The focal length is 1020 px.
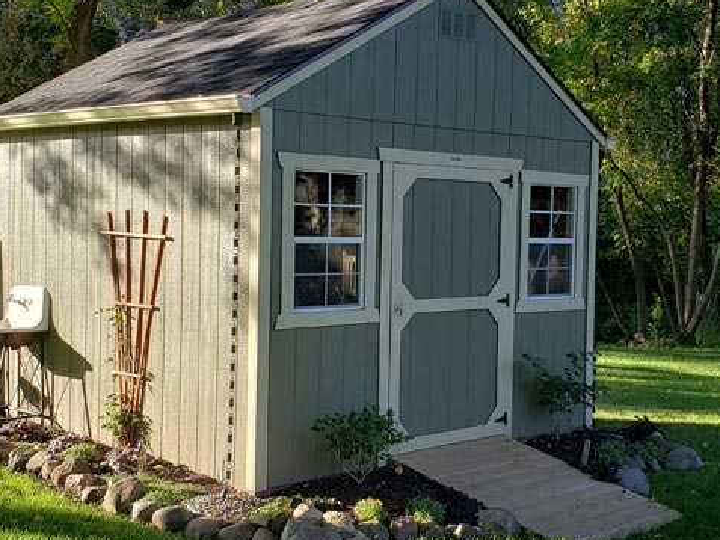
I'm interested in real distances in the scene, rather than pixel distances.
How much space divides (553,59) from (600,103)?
117 cm

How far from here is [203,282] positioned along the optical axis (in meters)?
6.95

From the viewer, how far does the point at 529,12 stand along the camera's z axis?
788 inches

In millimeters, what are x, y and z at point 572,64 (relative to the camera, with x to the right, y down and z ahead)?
(3538, -3428, 17139)

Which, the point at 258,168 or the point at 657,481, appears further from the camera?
the point at 657,481

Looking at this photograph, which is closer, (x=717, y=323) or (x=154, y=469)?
(x=154, y=469)

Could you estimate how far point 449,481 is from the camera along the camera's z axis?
7.07m

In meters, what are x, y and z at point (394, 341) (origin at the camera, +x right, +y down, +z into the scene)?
(0.25, 0.52, 7.44)

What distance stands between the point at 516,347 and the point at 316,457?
7.57 ft

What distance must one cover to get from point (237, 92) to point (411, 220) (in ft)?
5.82

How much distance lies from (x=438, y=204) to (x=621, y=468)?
7.85ft

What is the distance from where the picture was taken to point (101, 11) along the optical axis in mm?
20860

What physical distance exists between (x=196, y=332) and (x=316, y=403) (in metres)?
0.95

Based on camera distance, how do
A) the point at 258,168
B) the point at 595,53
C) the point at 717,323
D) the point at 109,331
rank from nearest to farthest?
1. the point at 258,168
2. the point at 109,331
3. the point at 595,53
4. the point at 717,323

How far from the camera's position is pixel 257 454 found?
6584mm

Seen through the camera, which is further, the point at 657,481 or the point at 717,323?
the point at 717,323

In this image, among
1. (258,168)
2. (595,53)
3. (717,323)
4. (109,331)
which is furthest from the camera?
(717,323)

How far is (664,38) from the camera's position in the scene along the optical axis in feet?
56.1

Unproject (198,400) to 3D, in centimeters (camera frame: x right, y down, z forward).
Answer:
(-111, 89, 700)

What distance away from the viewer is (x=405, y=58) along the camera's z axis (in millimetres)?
7484

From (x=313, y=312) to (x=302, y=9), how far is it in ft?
9.99

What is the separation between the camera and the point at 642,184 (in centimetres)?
1939

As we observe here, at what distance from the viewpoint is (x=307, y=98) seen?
6.78m
